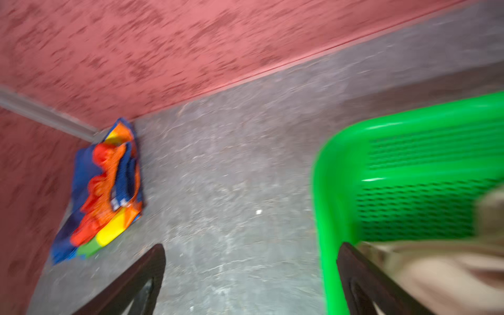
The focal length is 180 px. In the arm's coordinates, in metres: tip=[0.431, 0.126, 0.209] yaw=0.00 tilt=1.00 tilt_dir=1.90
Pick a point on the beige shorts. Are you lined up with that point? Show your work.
Beige shorts: at (449, 272)
Going straight down, the gripper lands at: (307, 249)
Offset right in the picture ≈ 0.127 m
Offset up in the picture ≈ -0.016 m
Picture right, in the arm's axes = (cos(yaw), sin(yaw)) = (cos(0.00), sin(0.00)) = (1.000, 0.000)
Picture up, in the arm's axes = (-sin(yaw), cos(yaw)) = (0.000, 1.000)
Move = offset right × picture right + offset up × picture up = 0.127 × (1.000, 0.000) + (-0.016) × (0.000, 1.000) = (0.127, -0.016) m
New position = tip + move = (0.431, 0.126) + (0.127, -0.016) = (0.558, 0.110) m
Distance to move = √(0.127² + (-0.016)²) = 0.128 m
Lined up (within 0.02 m)? 0.128 ≥ 0.02, so no
